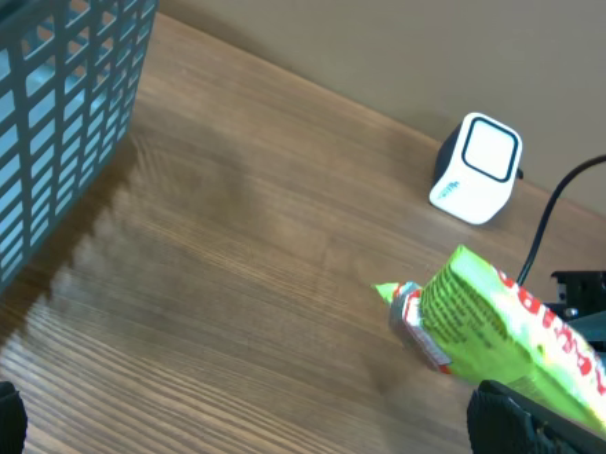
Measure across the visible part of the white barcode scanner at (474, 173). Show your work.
Real size ≈ 13.9 cm
Opposite edges: (453, 215), (500, 123)
Size in pixels = √((500 − 453)² + (215 − 123)²) = 103 px
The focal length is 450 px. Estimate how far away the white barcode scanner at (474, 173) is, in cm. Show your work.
Distance from the camera = focal length × real size / size in pixels = 450 × 13.9 / 103 = 60.7 cm
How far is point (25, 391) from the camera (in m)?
0.344
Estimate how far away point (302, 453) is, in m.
0.379
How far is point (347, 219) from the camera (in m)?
0.548
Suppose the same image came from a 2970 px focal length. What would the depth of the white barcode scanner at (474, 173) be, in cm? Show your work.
Distance from the camera = focal length × real size / size in pixels = 2970 × 13.9 / 103 = 400.8 cm
